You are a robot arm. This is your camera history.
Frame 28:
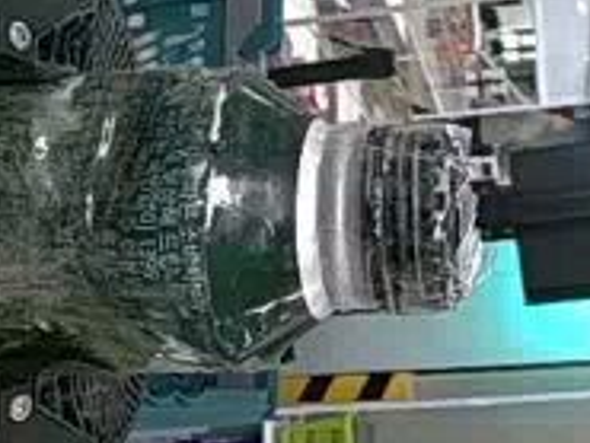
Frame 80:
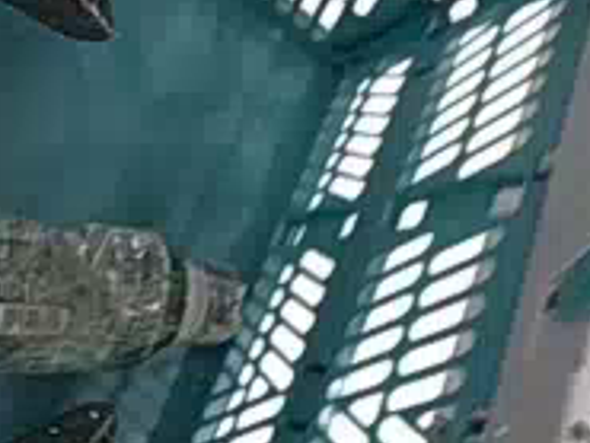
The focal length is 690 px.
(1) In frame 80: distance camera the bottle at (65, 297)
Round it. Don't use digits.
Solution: twenty-eight centimetres
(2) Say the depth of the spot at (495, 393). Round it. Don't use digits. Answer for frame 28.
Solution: one hundred ninety-eight centimetres
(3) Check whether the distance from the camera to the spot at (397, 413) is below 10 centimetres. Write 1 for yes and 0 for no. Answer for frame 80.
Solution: 0
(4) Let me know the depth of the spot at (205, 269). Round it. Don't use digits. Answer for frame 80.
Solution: thirty-four centimetres
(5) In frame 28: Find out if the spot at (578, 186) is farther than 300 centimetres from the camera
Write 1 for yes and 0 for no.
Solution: 0
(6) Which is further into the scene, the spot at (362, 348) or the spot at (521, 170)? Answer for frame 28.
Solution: the spot at (362, 348)
